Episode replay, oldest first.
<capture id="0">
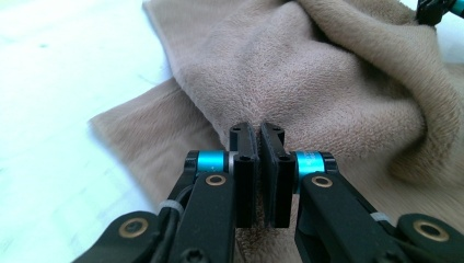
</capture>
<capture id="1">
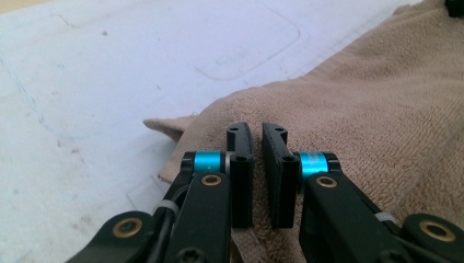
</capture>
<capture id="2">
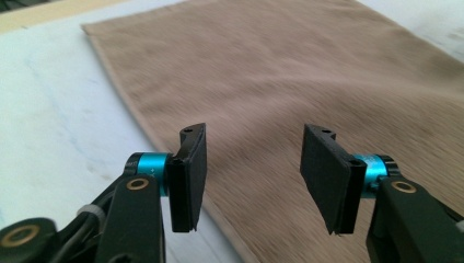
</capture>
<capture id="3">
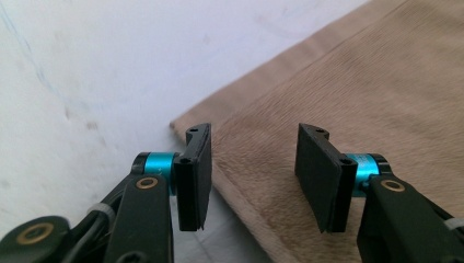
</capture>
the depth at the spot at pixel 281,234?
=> 8.7 cm.
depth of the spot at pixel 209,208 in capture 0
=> 6.1 cm.
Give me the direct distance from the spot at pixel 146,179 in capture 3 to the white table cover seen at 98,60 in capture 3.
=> 9.8 cm.
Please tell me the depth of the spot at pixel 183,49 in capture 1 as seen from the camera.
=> 24.8 cm.
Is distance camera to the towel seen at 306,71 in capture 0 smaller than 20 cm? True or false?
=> True.
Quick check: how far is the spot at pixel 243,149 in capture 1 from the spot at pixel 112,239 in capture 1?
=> 5.1 cm.
